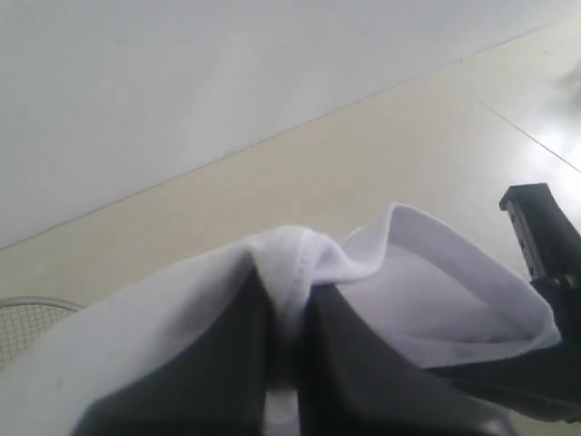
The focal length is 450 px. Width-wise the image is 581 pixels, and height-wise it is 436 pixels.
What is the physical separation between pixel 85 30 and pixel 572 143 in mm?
928

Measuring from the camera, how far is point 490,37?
1098 mm

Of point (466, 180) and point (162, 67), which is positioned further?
point (466, 180)

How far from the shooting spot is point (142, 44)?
1.441 feet

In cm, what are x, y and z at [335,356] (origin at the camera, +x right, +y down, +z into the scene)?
(0.8, 2.6, 7.5)

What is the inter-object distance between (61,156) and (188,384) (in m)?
0.460

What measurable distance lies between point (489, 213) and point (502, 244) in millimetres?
63

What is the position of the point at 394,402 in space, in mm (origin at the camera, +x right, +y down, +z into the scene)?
(14, 27, 60)

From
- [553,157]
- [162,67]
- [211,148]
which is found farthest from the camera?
[553,157]

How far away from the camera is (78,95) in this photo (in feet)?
1.404

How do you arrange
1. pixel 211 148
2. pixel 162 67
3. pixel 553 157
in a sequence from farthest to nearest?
pixel 553 157 > pixel 211 148 > pixel 162 67

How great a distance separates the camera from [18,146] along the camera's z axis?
42.1 centimetres

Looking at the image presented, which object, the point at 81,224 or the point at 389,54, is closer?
the point at 81,224

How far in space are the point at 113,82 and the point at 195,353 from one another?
0.425 metres

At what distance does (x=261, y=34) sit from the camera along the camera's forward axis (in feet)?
1.791

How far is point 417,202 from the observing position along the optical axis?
27.46 inches

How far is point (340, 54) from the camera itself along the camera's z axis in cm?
69.9

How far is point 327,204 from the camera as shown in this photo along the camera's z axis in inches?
25.63

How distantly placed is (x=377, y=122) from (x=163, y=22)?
47.8cm

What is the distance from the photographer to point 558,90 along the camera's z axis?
108.1 cm

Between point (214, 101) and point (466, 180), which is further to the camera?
point (466, 180)

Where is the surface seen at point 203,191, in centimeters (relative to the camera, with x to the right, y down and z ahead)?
(-11.7, -0.9, 61.5)

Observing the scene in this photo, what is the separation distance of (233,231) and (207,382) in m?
0.519
